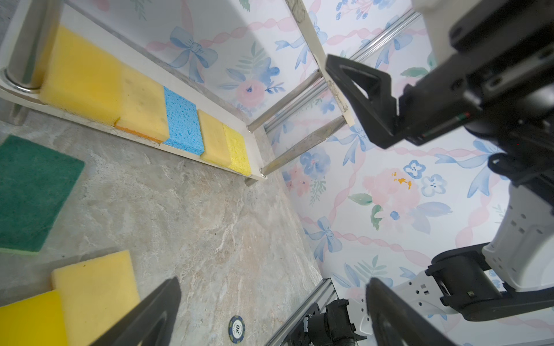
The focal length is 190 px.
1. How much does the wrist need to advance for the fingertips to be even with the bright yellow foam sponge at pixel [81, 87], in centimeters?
20.1 centimeters ahead.
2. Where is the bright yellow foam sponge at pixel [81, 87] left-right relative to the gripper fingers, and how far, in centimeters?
23.1 centimeters to the left, approximately.
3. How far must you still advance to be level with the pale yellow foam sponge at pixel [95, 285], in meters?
I'd say 0.091 meters.
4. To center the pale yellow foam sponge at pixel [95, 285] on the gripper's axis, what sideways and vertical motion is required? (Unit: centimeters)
Move the gripper 20.5 centimeters to the left and 11.8 centimeters down.
